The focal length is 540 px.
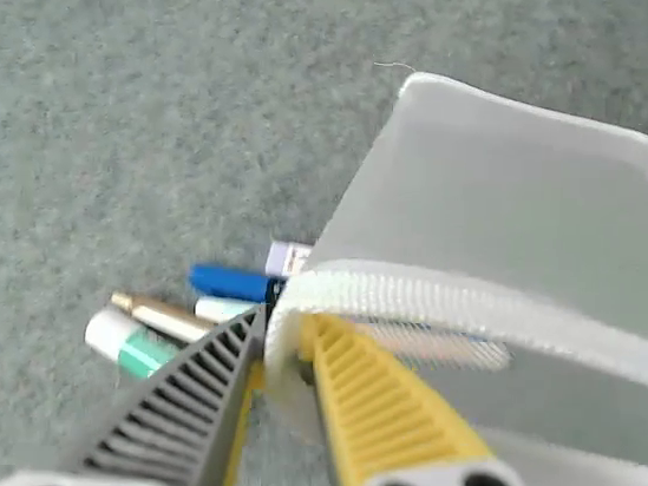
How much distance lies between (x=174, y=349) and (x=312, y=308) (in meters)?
0.166

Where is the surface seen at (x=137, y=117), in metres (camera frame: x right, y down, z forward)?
(-0.112, -0.075, 0.317)

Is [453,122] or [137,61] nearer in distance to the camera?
[453,122]

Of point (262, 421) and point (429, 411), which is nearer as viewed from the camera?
point (429, 411)

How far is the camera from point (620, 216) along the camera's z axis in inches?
7.67

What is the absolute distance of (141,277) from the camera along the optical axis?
27.5 centimetres

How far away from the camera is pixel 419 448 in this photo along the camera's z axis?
0.072m

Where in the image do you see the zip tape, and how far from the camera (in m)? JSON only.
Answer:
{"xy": [437, 302], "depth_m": 0.092}

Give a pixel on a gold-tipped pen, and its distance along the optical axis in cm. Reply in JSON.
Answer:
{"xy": [158, 313], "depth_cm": 25.9}

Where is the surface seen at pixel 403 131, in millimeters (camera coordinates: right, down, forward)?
(31, -43, 208)

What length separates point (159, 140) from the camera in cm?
30.7

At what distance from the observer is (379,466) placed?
7.0cm

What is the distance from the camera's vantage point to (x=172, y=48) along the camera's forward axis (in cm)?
33.4

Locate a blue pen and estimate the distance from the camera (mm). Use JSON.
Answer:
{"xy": [229, 283], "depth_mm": 253}

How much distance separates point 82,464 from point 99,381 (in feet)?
0.683

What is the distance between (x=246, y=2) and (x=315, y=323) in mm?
293

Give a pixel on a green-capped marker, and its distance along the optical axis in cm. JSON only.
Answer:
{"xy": [117, 339], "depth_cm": 24.9}

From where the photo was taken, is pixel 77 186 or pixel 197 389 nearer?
pixel 197 389

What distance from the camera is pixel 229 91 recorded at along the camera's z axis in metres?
0.313

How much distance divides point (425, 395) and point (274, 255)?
0.176m

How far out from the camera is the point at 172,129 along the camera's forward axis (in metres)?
0.309
